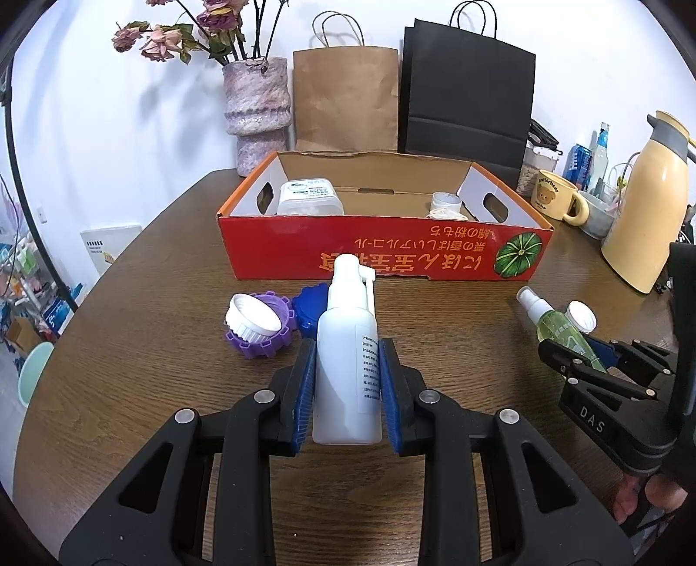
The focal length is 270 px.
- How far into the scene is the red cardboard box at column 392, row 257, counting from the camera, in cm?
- 23.0 cm.
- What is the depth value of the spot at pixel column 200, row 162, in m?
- 0.552 m.
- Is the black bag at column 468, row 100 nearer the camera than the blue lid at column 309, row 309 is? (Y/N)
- N.
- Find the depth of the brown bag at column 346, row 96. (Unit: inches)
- 16.4 in.
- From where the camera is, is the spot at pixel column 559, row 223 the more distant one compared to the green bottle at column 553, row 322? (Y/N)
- Y.
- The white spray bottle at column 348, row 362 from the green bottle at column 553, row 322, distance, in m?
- 0.174 m.
